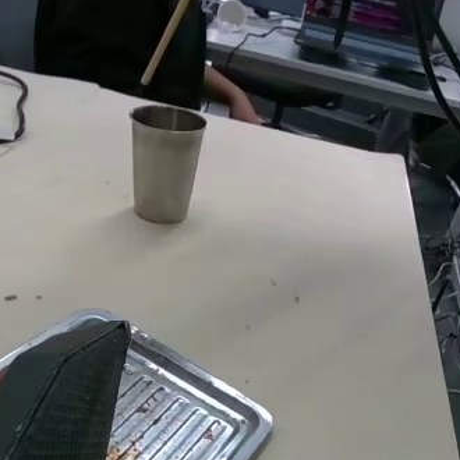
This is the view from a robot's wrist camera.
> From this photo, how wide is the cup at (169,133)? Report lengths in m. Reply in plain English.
The width across the cup at (169,133) works out to 0.049 meters.
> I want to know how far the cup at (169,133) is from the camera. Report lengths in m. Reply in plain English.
The camera is separated from the cup at (169,133) by 0.411 meters.
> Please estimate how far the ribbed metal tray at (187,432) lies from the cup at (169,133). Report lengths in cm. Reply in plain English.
The cup at (169,133) lies at a distance from the ribbed metal tray at (187,432) of about 23.8 centimeters.
